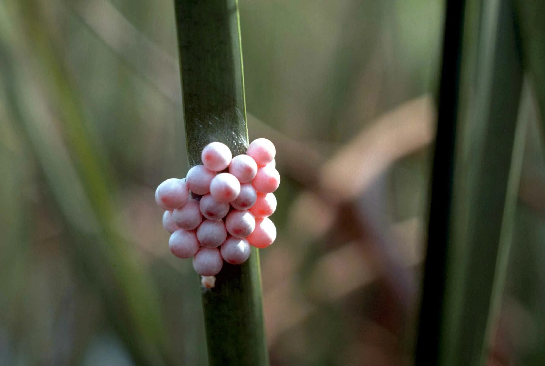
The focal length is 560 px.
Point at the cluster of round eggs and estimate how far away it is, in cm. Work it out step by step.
Pixel: (222, 206)
Opposite edges: (181, 257), (272, 142)
Apparent span = sqrt((272 - 181)**2 + (257 - 142)**2) = 147 px
True span ~ 2.1 cm
Depth = focal length * true span / apparent span = 560 * 2.1 / 147 = 8.0 cm
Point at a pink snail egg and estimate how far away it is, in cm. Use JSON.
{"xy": [171, 194], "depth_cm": 7.9}
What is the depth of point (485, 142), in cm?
8.5
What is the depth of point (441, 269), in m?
0.098
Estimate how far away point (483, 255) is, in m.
0.089
